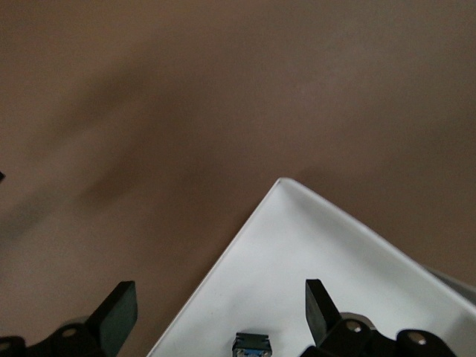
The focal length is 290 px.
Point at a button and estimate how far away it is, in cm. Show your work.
Position in the image: (251, 346)
Endpoints: (233, 344), (270, 344)
Apparent span = 270 - 233 = 37 px
True span: about 3.6 cm
Distance = focal length * true span / apparent span = 290 * 3.6 / 37 = 28.2 cm
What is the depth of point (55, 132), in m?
0.359
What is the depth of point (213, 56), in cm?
35.7
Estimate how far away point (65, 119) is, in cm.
35.9
